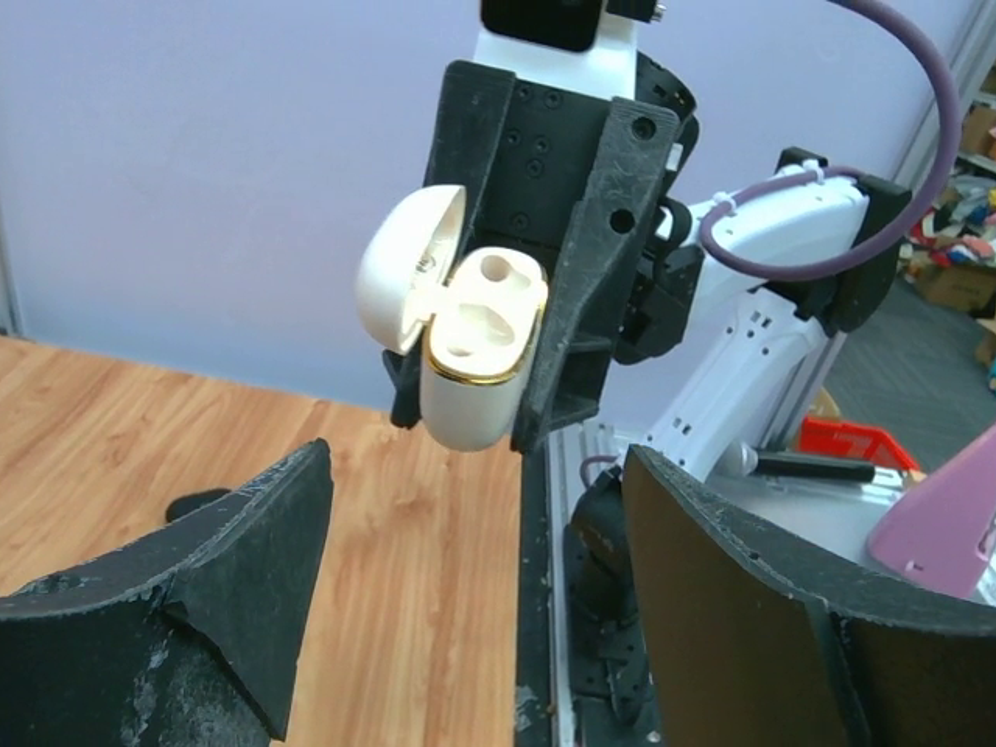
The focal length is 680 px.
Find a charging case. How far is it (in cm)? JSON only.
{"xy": [473, 304], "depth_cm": 14.9}
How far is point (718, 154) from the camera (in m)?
0.715
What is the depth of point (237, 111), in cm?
72.8
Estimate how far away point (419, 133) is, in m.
0.730
